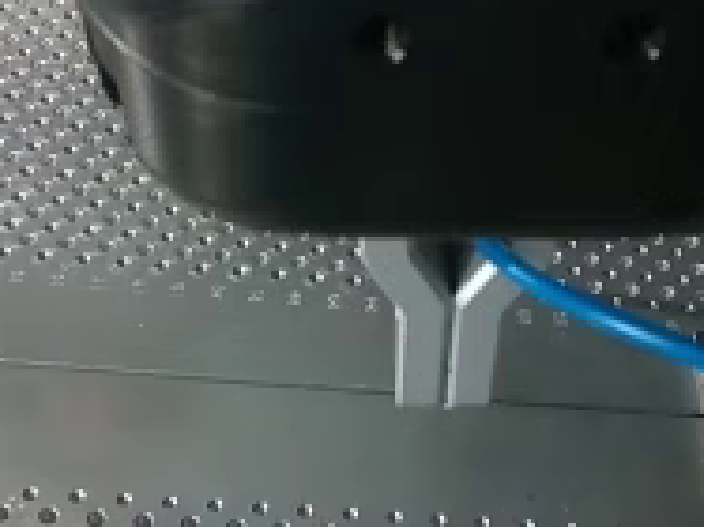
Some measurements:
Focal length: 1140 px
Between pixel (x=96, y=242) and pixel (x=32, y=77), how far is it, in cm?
About 14 cm apart.
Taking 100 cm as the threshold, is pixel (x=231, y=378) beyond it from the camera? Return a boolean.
False
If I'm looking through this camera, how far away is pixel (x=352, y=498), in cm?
51 cm from the camera.
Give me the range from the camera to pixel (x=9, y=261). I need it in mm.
Around 583 mm.
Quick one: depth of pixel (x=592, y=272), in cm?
Its depth is about 62 cm.
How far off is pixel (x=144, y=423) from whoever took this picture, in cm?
52 cm, roughly.
